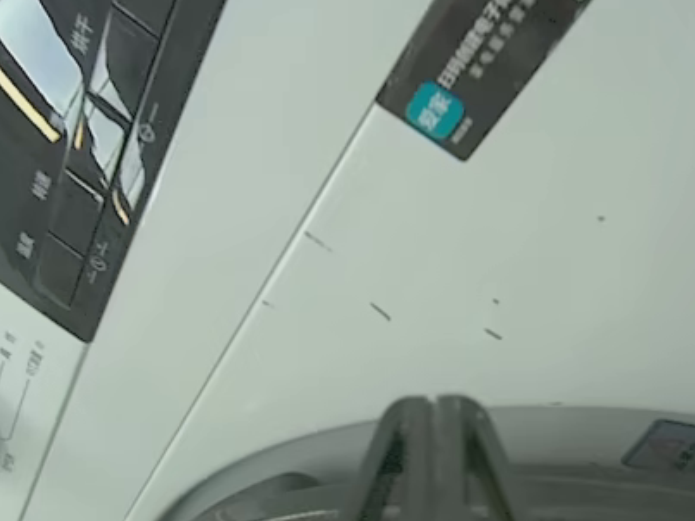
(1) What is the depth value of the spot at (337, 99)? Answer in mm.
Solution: around 211 mm
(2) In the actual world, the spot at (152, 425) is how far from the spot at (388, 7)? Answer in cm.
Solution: around 17.4 cm
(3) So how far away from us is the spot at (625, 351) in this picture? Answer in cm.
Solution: around 22.9 cm
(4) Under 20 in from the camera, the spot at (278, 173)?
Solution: yes
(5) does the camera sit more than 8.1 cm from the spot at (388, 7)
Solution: yes
